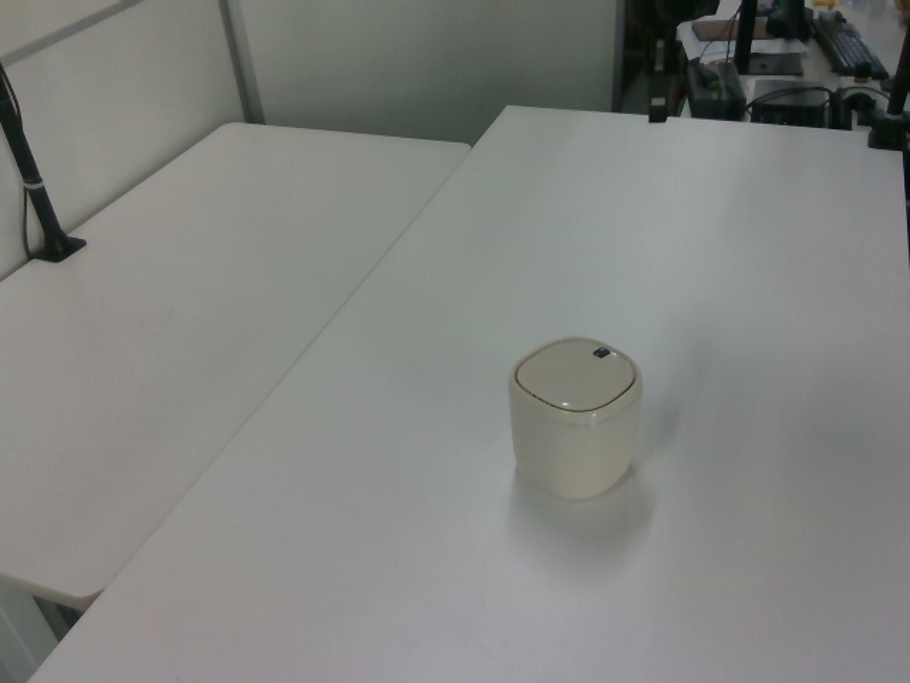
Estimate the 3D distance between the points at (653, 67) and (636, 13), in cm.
6.4
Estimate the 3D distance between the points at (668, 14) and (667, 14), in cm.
0.2
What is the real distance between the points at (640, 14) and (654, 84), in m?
0.079
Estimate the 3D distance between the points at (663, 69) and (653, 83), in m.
0.026
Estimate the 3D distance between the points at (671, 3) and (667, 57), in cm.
6.2
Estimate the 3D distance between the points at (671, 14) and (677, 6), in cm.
1.0
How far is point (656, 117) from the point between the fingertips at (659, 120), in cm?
1.9
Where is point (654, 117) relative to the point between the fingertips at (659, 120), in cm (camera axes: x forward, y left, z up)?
-1.7, 0.9, -0.1
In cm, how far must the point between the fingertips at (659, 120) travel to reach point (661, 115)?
2.0
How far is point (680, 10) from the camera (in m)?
0.964
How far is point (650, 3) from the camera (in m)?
0.961
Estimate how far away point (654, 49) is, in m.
0.986
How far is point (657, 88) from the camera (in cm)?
102.5
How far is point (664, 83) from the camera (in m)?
1.000
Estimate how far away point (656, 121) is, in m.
1.074
